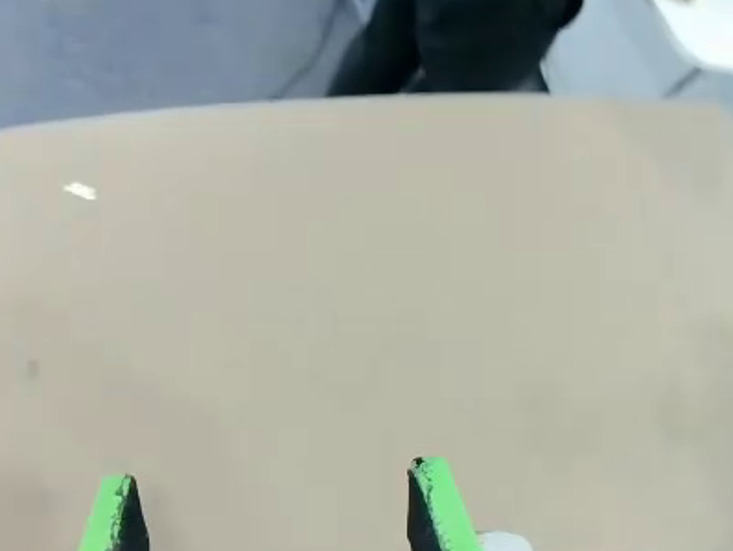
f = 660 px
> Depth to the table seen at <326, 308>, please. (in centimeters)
50.0 cm.
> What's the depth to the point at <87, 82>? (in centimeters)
157.9 cm.
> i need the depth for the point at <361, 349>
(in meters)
0.496 m.
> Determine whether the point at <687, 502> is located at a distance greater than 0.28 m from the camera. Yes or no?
Yes.
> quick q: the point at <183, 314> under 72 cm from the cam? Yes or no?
Yes.
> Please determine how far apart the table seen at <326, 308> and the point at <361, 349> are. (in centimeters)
4.0 cm.
